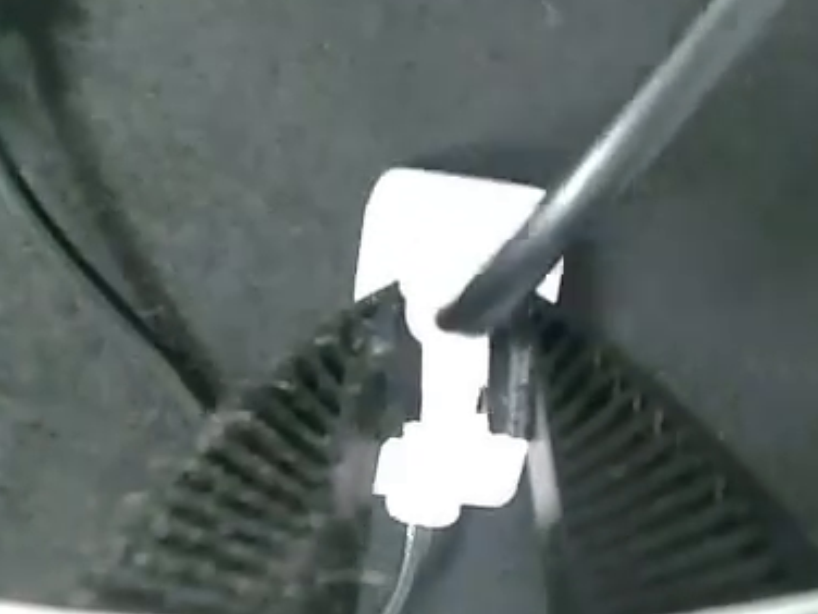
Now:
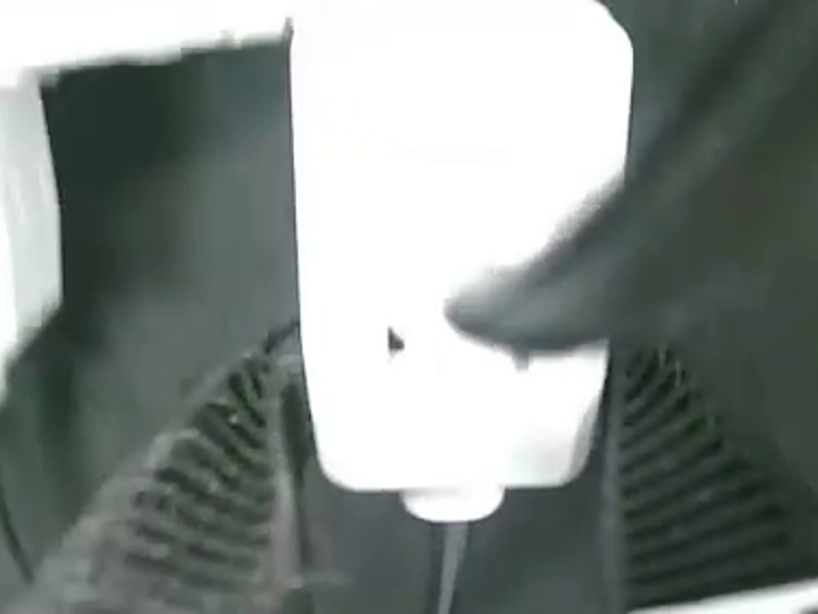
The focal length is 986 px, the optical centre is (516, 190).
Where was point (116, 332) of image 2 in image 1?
[85, 3]
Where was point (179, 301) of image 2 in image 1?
out of view
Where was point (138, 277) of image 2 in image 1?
out of view
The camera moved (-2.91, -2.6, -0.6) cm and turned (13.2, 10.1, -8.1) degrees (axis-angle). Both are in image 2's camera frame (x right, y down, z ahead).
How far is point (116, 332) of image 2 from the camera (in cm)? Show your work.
Same point in image 1: (85, 3)
Lens distortion: small
Corrected for the turn = (85, 3) rotated by (-13.2, -10.1, 8.1) degrees = (-109, 150)
Parallax in x = -109 - 116 = -225 px
Pixels from centre = -109 - 516 = -625 px
Depth = (focal length * move right - pixels from centre * move ahead) / parallax = (986 * (-2.91) - (-625) * (-0.6)) / (-225) = (-2869.26 - 375) / (-225) = -3244.26 / (-225) = 14.4 cm
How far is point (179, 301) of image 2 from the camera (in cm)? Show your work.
Same point in image 1: out of view, so can't triangulate
Depth by eye ~ 14.6 cm
